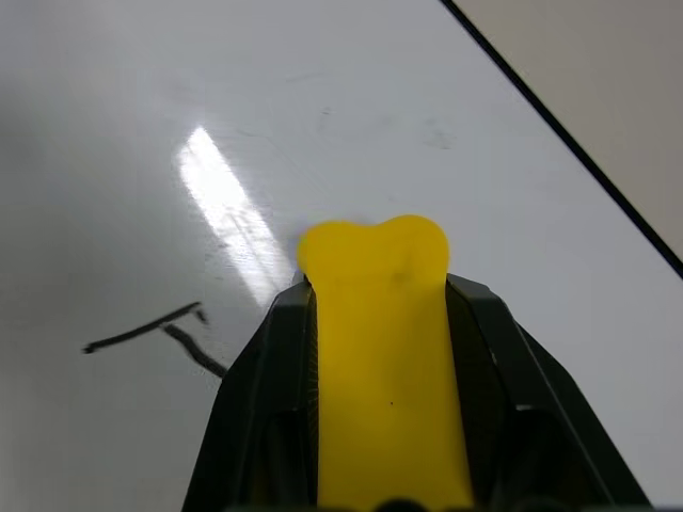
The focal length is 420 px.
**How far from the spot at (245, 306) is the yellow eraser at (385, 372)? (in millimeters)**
42 millimeters or so.

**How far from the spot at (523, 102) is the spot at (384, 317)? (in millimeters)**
94 millimeters or so.

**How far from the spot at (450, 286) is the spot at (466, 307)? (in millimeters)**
11 millimeters or so.

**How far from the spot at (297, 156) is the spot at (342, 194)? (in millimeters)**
18 millimeters or so.

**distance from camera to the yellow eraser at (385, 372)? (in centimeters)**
I'd estimate 8.4 centimeters.

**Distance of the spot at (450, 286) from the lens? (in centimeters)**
Somewhere near 9.1 centimeters.

